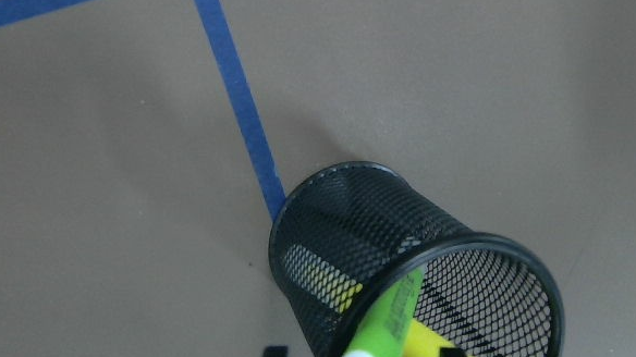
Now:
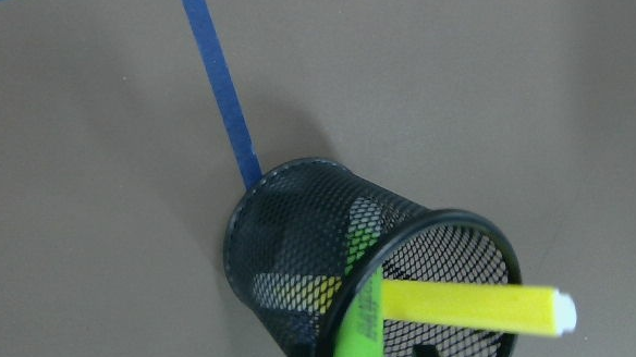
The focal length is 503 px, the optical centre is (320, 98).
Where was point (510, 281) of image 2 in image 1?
[550, 310]
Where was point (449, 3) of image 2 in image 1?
[476, 15]
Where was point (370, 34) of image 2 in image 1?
[396, 49]
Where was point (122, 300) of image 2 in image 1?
[143, 330]
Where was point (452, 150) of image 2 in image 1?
[479, 166]
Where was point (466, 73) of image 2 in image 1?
[494, 86]
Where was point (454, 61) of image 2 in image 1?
[482, 74]
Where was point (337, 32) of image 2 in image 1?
[361, 47]
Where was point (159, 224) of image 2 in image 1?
[180, 251]
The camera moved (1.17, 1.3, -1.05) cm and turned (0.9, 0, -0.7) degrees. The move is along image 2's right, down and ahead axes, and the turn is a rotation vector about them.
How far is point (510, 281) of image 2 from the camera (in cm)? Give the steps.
In image 1: (550, 310)
Lens distortion: small
With the camera's turn undone = (550, 310) rotated by (-0.9, 0, 0.7) degrees = (549, 322)
Shift in y = 322 - 281 = 41 px
Pixels from centre = 322 - 98 = 224 px
Depth = (focal length × move down - pixels from centre × move ahead) / shift = (503 × 1.3 - 224 × (-1.05)) / 41 = (653.9 - (-235.2)) / 41 = 889.1 / 41 = 21.7 cm
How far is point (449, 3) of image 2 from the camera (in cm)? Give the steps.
In image 1: (476, 15)
Lens distortion: small
With the camera's turn undone = (476, 15) rotated by (-0.9, 0, 0.7) degrees = (477, 25)
Shift in x = 477 - 449 = 28 px
Pixels from centre = 477 - 320 = 157 px
Depth = (focal length × move right - pixels from centre × move ahead) / shift = (503 × 1.17 - 157 × (-1.05)) / 28 = (588.51 - (-164.85)) / 28 = 753.36 / 28 = 26.9 cm
